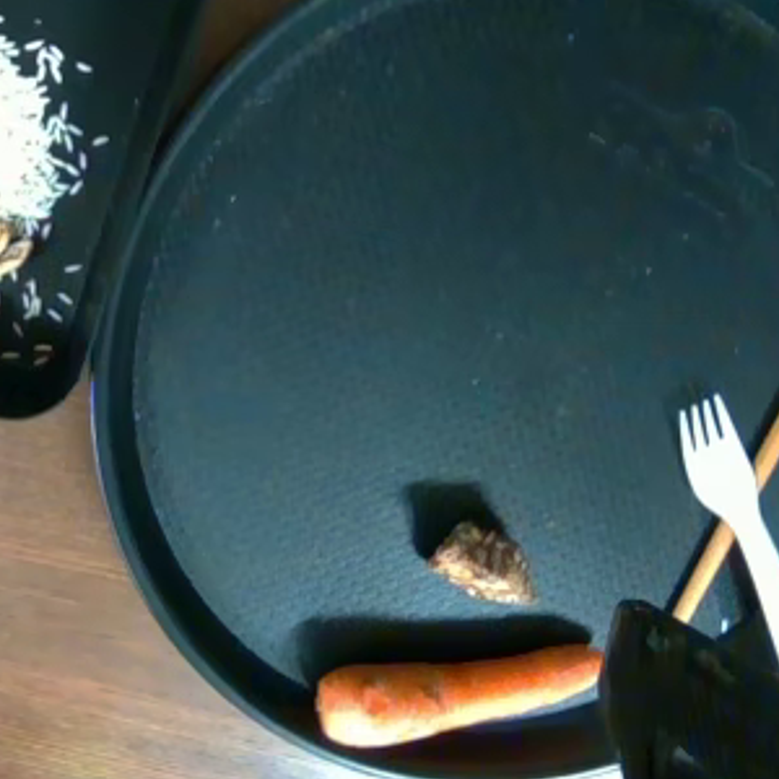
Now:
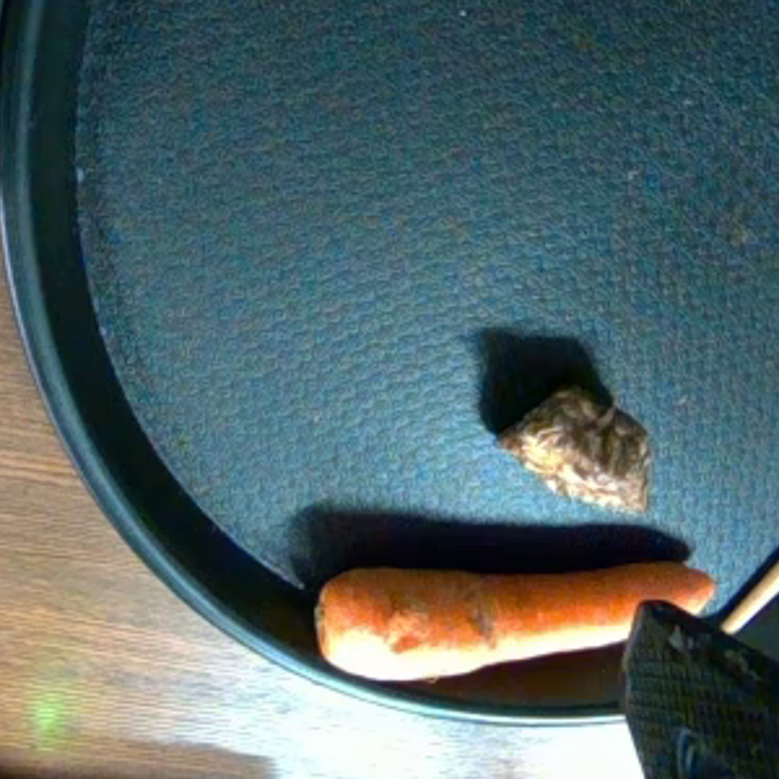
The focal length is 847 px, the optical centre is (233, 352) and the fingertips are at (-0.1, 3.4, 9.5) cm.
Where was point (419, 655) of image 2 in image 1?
[389, 721]
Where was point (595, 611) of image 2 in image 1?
[518, 680]
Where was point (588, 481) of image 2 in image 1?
[485, 583]
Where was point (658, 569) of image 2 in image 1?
[558, 653]
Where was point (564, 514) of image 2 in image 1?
[485, 613]
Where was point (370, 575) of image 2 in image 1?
[351, 668]
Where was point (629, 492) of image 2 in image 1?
[516, 587]
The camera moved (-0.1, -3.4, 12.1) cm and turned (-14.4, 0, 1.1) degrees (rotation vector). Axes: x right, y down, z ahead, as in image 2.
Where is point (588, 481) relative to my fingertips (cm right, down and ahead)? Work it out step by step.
Same point in image 1: (485, 583)
Lens distortion: small
With the camera's turn undone = (485, 583) rotated by (14.4, 0, -1.1) degrees = (479, 360)
Disparity in y = 360 - 481 = -121 px
Pixels from centre = 360 - 352 = 8 px
Depth = (focal length * move down - pixels from centre * move ahead) / disparity = (847 * (-3.4) - 8 * 12.1) / (-121) = (-2879.8 - 96.8) / (-121) = -2976.6 / (-121) = 24.6 cm
Right of the camera = (x - centre x) * depth / focal length = (588 - 233) * 24.6 / 847 = 10.3 cm
Down from the camera = (y - centre y) * depth / focal length = (481 - 352) * 24.6 / 847 = 3.7 cm
Offset = (right, down, depth) - fingertips = (10.3, 3.7, 24.6) - (-0.1, 3.4, 9.5) = (10.4, 0.3, 15.1) cm
Would closing now pinch that exact spot? no
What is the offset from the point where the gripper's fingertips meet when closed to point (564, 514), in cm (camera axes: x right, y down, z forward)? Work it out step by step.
Same point in image 1: (485, 613)
Lens distortion: small
With the camera's turn undone = (485, 613) rotated by (14.4, 0, -1.1) degrees = (477, 388)
Disparity in y = 388 - 514 = -126 px
Pixels from centre = 388 - 352 = 36 px
Depth = (focal length * move down - pixels from centre * move ahead) / disparity = (847 * (-3.4) - 36 * 12.1) / (-126) = (-2879.8 - 435.6) / (-126) = -3315.4 / (-126) = 26.3 cm
Right of the camera = (x - centre x) * depth / focal length = (564 - 233) * 26.3 / 847 = 10.3 cm
Down from the camera = (y - centre y) * depth / focal length = (514 - 352) * 26.3 / 847 = 5.0 cm
Offset = (right, down, depth) - fingertips = (10.3, 5.0, 26.3) - (-0.1, 3.4, 9.5) = (10.4, 1.6, 16.8) cm
Would closing now pinch that exact spot? no
